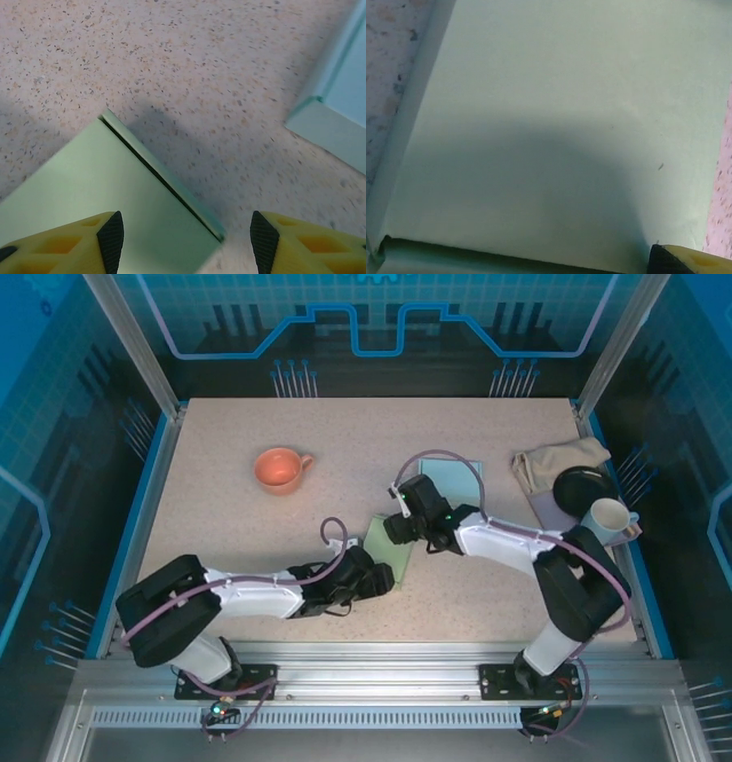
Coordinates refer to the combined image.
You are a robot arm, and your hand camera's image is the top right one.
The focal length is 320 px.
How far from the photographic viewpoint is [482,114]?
7.6 cm

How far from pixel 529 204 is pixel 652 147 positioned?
0.05 metres

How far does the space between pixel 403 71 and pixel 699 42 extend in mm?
102

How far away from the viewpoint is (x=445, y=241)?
68 mm

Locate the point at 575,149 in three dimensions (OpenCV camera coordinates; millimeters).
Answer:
(7, 3, 88)

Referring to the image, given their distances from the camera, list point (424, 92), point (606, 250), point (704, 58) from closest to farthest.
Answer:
point (424, 92), point (606, 250), point (704, 58)

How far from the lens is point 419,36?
0.321 ft

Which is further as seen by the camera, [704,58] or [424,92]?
[704,58]

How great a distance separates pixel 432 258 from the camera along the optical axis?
0.07 m

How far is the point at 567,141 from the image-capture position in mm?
87

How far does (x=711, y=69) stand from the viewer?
0.12 metres

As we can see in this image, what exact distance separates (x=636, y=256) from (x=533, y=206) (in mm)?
38

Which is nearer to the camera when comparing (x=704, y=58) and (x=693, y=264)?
(x=693, y=264)

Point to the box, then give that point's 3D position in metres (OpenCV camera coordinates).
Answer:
[566, 113], at (0.005, -0.007, 0.087)

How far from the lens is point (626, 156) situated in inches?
3.81

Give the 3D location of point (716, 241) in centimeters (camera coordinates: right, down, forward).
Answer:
(9.8, 6.1, 18.9)

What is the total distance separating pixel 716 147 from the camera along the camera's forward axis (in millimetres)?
118

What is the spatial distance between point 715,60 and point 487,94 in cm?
9.1
